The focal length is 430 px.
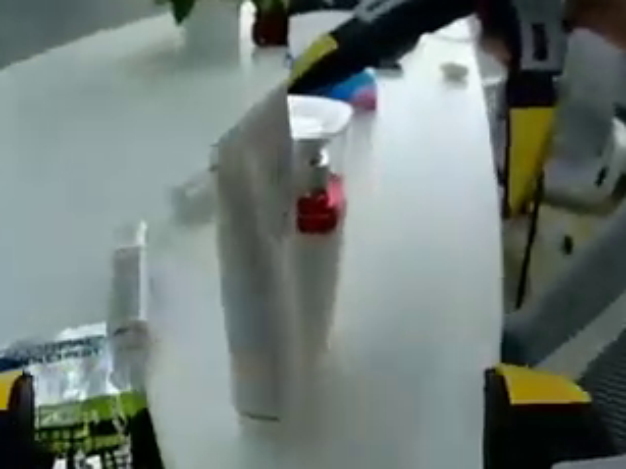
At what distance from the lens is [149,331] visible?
0.281 metres

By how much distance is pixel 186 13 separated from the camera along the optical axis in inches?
30.20

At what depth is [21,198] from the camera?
1.297 ft

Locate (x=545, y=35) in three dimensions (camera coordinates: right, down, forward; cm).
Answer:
(12.5, -9.7, 18.4)

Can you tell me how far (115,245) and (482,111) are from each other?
1.908ft

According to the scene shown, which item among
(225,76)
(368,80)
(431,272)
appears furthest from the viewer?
(225,76)

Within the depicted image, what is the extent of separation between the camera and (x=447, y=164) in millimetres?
497

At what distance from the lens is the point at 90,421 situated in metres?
0.217

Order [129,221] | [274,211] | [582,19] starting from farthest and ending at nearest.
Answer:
[129,221]
[582,19]
[274,211]

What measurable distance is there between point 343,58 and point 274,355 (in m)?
0.175

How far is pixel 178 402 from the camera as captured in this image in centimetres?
24.0

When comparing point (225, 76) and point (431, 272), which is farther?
point (225, 76)

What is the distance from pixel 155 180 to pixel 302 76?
0.831ft

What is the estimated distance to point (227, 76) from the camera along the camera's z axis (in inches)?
28.88

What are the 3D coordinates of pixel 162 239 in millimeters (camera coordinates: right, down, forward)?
(-131, 6, 361)

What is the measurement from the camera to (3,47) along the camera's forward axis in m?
2.403

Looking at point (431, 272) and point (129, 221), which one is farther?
point (129, 221)

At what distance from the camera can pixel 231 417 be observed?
237 mm

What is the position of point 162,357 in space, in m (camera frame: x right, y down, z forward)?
(-0.097, 0.083, 0.265)

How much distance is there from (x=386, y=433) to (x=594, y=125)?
1.556 metres

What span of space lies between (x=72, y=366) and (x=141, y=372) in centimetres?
4.9

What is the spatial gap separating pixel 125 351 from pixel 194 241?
0.126 meters
